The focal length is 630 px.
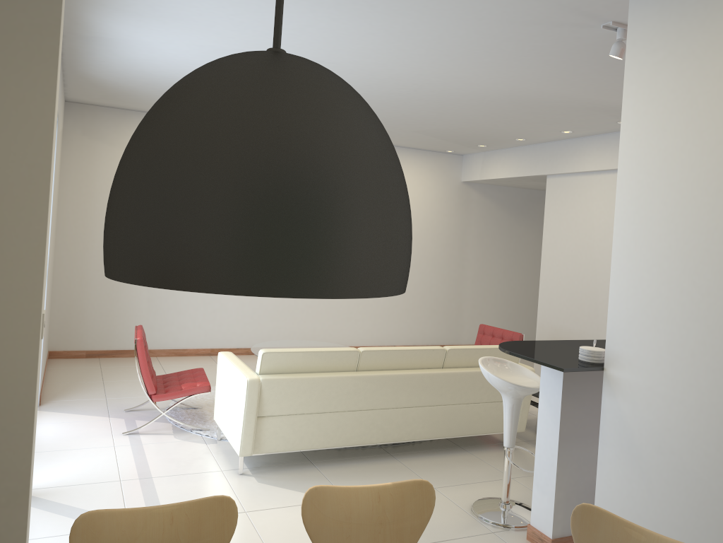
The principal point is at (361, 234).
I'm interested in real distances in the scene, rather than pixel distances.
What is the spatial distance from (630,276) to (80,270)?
6804 mm

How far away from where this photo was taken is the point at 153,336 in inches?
324

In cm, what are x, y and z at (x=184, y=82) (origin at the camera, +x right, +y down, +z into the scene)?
(-31, -27, 111)

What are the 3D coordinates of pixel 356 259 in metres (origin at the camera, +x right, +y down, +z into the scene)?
(-0.01, 0.04, 1.03)

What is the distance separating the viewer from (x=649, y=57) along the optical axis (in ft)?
10.1

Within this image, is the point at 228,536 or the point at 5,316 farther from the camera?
the point at 5,316

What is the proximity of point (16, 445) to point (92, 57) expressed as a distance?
4.02 m

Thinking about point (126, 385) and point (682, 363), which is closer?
point (682, 363)

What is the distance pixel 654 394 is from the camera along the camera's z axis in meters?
2.93

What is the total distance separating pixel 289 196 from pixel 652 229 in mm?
2518

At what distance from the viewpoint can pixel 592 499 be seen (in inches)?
150

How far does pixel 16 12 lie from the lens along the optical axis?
2.40 metres

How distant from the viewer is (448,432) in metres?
5.24

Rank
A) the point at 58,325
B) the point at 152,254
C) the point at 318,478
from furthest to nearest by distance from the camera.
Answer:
the point at 58,325, the point at 318,478, the point at 152,254

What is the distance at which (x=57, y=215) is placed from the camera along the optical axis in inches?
304

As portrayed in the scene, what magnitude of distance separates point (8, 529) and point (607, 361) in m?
2.79

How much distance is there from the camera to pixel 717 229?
106 inches

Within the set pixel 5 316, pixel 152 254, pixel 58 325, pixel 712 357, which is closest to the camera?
pixel 152 254

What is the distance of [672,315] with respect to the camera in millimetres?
2866

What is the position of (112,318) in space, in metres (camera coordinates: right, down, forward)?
(-3.19, 1.08, 8.02)

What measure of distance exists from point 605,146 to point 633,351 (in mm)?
4944

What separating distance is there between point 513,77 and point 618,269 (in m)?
2.53

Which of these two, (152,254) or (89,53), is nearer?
(152,254)
